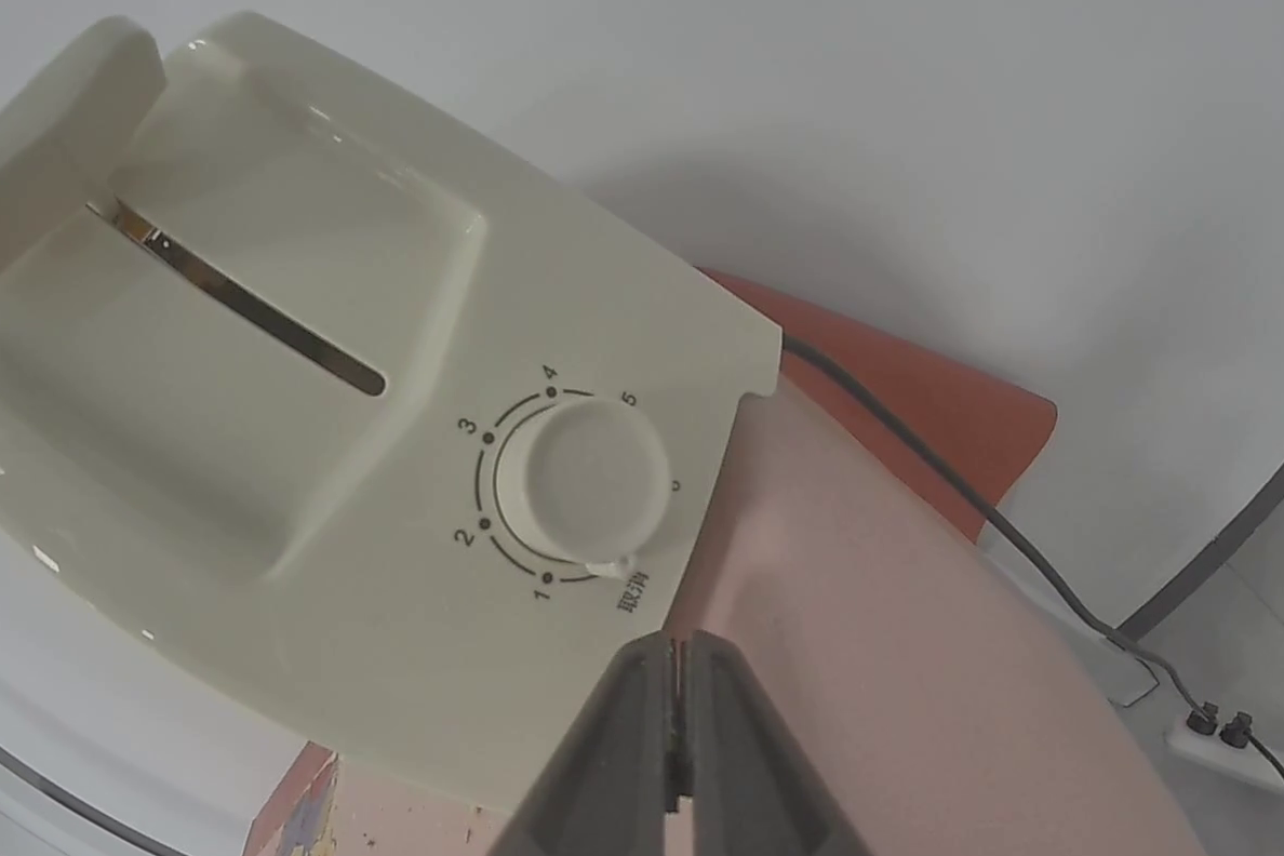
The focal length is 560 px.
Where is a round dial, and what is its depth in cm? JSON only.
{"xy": [579, 471], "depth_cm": 8.8}
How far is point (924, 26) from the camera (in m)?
0.230
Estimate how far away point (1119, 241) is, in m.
0.287
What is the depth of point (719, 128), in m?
0.249
